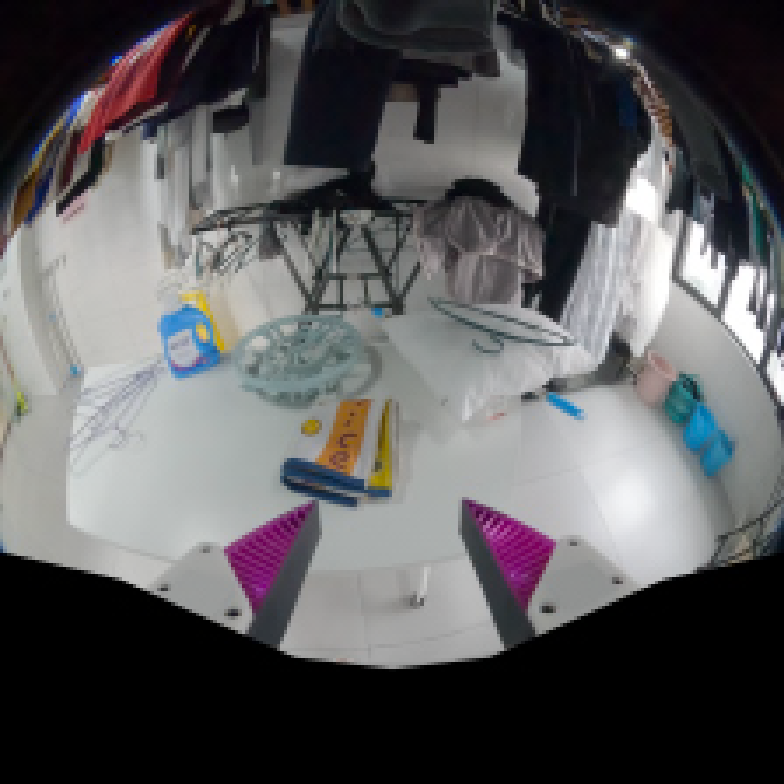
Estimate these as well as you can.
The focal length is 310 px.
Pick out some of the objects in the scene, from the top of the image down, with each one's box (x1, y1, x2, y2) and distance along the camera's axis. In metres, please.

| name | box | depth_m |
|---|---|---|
| gray shirt | [413, 196, 546, 304] | 1.092 |
| black metal rack | [192, 200, 424, 315] | 1.084 |
| black pants | [525, 200, 592, 322] | 1.099 |
| blue detergent bottle | [158, 290, 220, 378] | 0.641 |
| dark green clothes hanger | [430, 298, 578, 354] | 0.639 |
| white plastic bag | [385, 304, 595, 424] | 0.582 |
| folded printed cloth | [280, 399, 396, 508] | 0.533 |

